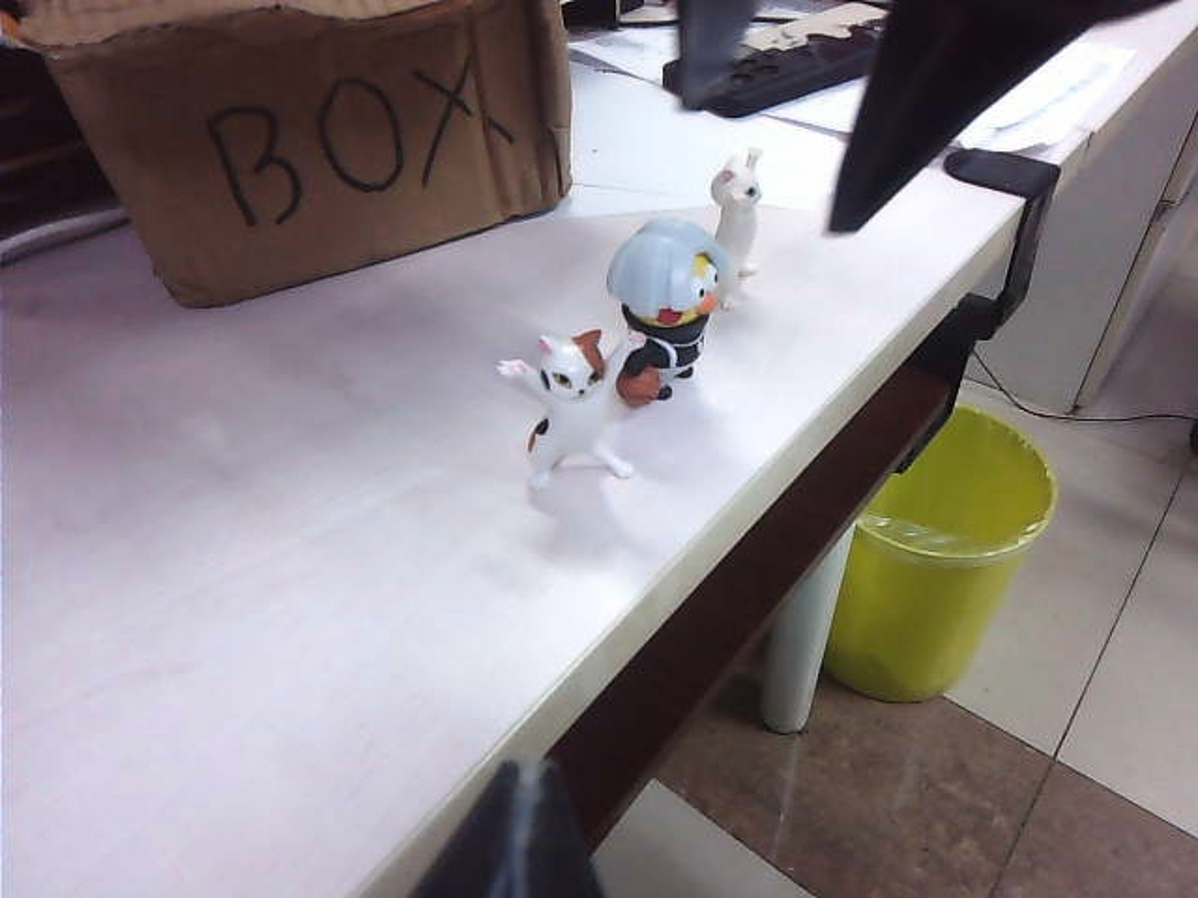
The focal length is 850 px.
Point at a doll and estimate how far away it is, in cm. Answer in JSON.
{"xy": [667, 270], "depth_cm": 26.8}
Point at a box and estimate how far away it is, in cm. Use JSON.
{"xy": [281, 141], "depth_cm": 34.0}
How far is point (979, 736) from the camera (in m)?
1.043
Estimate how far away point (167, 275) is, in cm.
35.0
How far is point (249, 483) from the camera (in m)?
0.283
